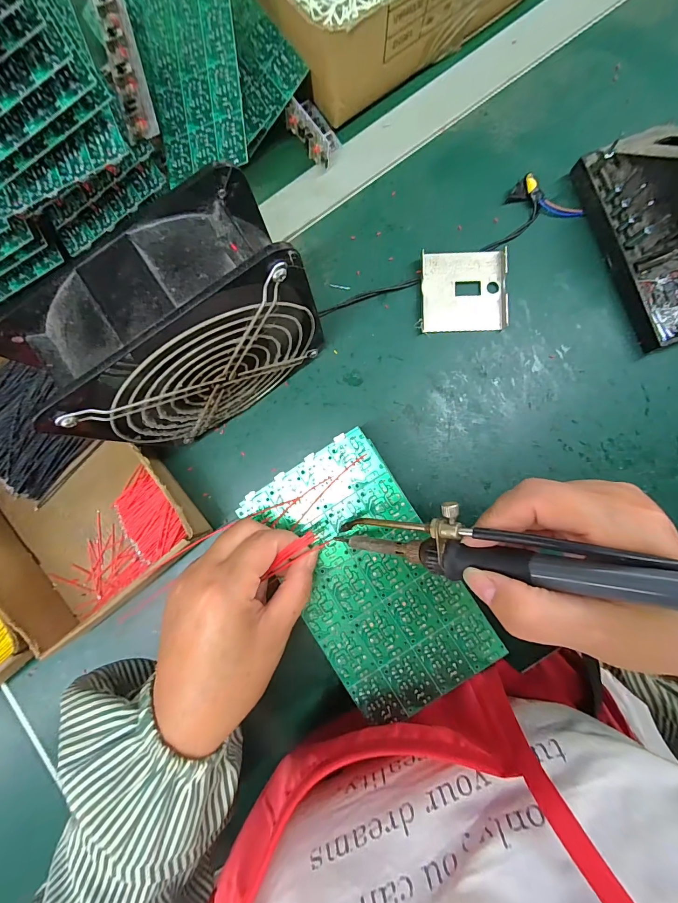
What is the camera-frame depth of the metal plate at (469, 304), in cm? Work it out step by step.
Opposite edges: (420, 291), (506, 291)
True size across the view ≈ 7.1 cm
Size in pixels = 506 - 420 = 86 px
Focal length ≈ 370 px
Depth = focal length · true size / size in pixels = 370 · 7.1 / 86 = 30.5 cm
